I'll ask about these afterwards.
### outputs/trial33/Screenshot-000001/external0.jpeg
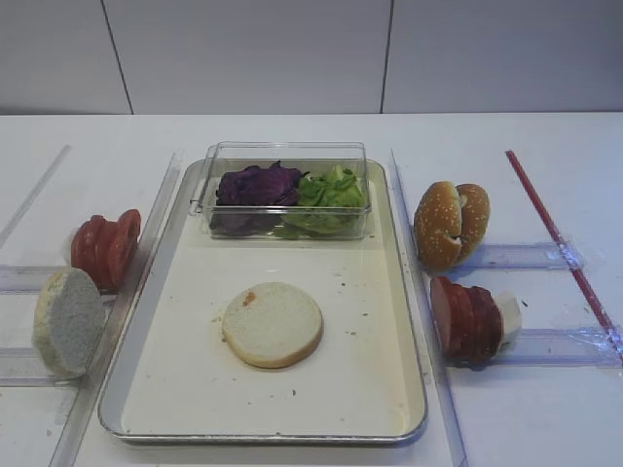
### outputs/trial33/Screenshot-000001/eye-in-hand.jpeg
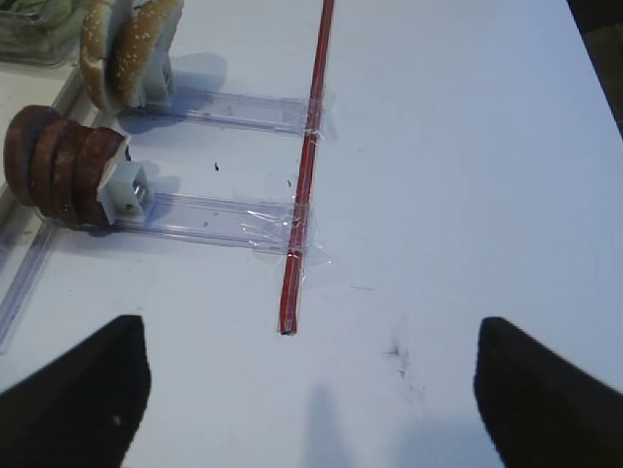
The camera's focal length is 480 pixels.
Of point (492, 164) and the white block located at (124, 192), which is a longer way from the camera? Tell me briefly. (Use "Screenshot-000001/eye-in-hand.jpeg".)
Probably point (492, 164).
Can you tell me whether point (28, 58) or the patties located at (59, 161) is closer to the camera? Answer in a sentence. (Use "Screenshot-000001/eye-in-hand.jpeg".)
The nearer one is the patties located at (59, 161).
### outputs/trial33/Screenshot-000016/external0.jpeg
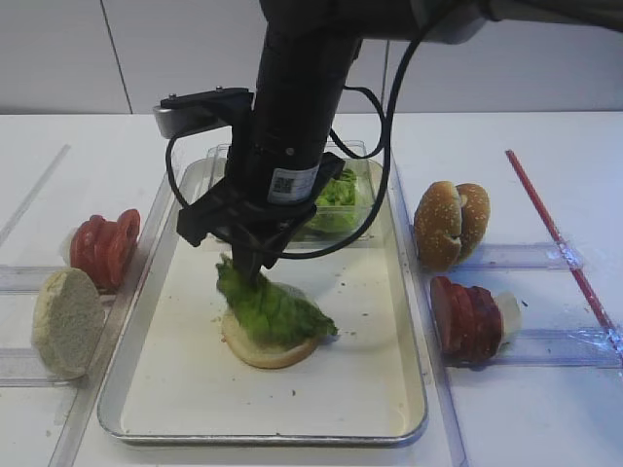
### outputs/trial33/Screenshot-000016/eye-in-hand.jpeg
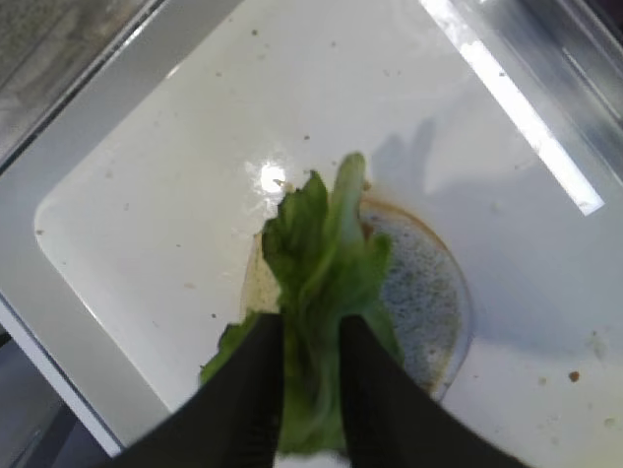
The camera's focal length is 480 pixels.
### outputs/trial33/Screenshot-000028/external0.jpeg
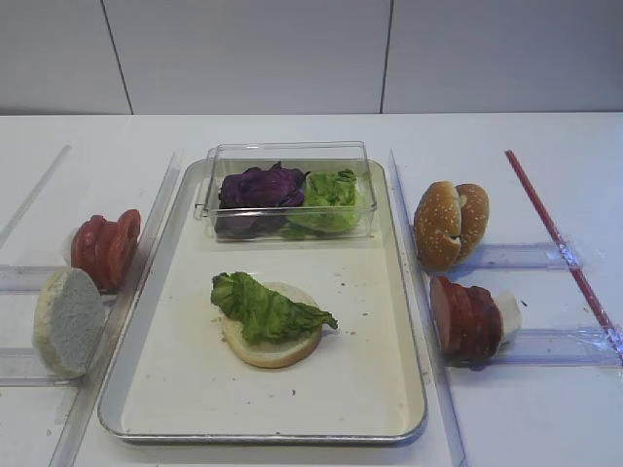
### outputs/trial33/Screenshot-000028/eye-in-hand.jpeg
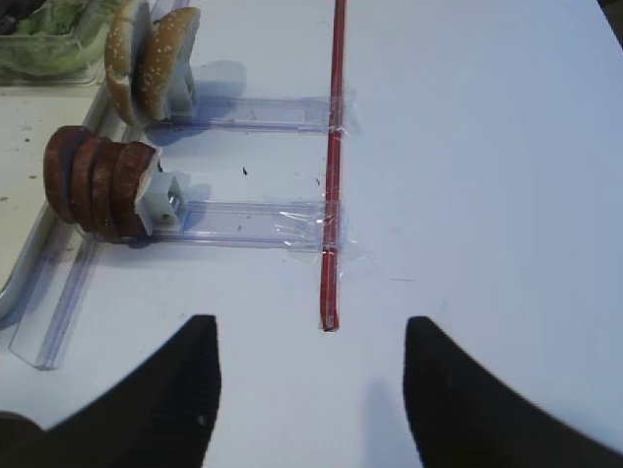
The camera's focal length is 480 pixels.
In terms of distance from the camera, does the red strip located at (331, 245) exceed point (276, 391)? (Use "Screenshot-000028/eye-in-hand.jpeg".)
Yes
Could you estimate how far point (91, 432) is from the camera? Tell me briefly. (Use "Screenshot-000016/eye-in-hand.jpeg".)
Looks like 23.3 cm.
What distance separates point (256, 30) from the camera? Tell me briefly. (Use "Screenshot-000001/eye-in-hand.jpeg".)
46.6 cm, roughly.
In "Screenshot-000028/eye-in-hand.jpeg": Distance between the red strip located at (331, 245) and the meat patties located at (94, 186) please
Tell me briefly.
approx 15.5 cm
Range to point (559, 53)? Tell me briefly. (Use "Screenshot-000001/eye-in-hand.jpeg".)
Roughly 48.3 cm.
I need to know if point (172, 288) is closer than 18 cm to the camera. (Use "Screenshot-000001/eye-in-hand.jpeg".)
No
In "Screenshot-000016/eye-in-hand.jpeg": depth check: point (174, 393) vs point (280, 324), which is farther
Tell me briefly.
Farther: point (174, 393)
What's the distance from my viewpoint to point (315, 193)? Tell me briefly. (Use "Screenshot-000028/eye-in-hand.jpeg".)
Somewhere near 35.9 cm.
